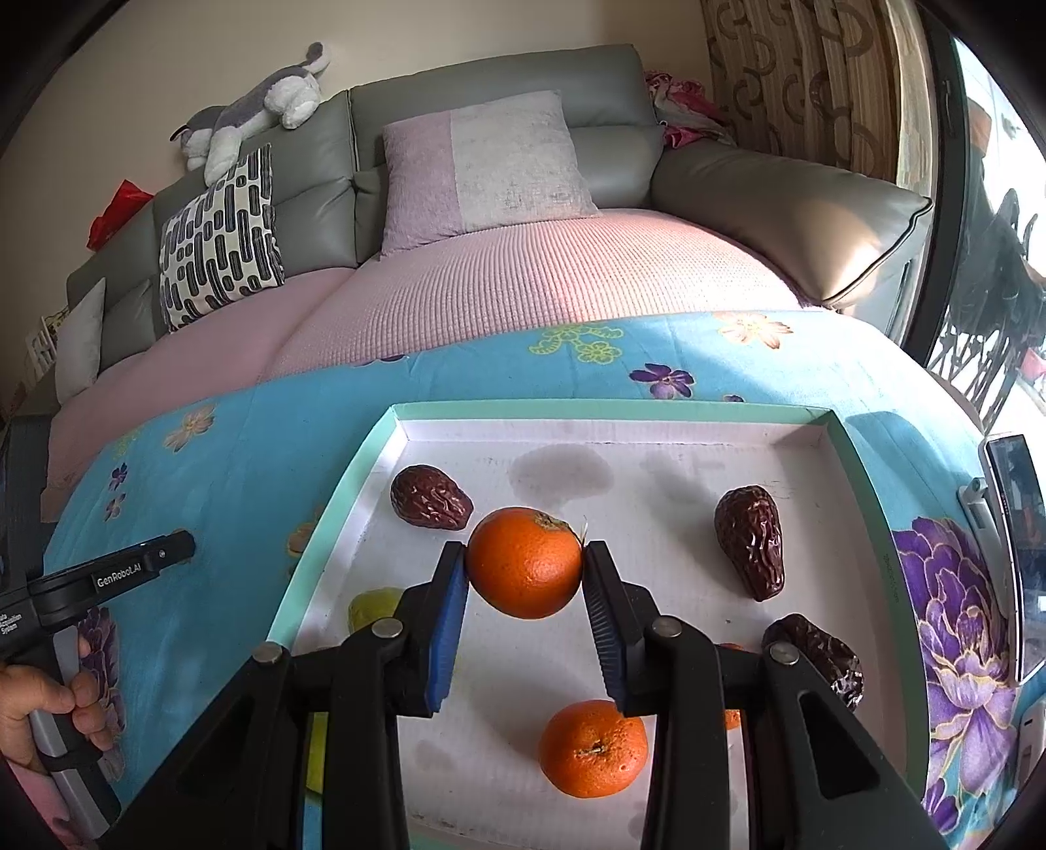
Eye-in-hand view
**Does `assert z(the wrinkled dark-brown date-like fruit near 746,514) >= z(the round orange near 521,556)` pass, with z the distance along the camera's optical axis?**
Yes

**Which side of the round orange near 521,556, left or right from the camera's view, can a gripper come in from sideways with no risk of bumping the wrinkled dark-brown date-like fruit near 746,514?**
Left

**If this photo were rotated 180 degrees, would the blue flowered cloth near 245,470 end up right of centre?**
Yes

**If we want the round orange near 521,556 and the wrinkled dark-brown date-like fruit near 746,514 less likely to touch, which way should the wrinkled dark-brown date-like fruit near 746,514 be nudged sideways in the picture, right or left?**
Right

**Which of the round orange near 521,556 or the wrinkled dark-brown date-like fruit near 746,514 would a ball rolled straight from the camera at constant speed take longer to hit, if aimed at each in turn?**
The wrinkled dark-brown date-like fruit

